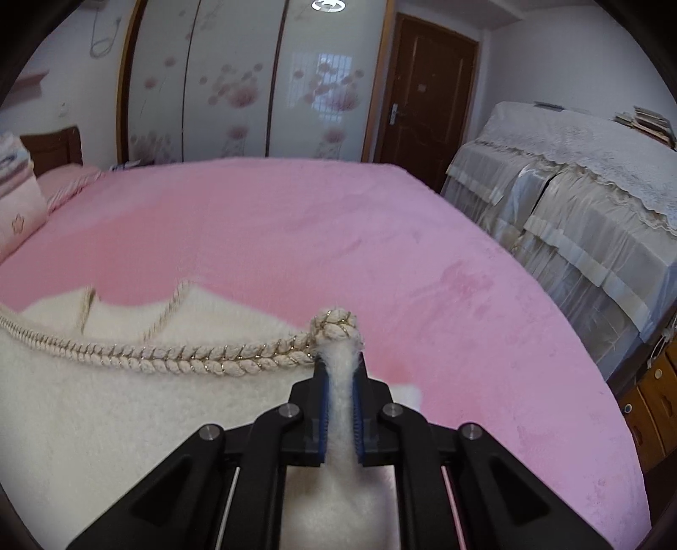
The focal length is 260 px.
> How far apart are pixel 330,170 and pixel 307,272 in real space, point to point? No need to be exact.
about 74 centimetres
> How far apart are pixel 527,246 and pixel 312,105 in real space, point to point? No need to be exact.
about 157 centimetres
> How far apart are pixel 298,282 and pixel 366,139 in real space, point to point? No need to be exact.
about 171 centimetres
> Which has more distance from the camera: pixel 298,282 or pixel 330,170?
pixel 330,170
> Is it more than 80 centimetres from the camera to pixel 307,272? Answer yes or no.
no
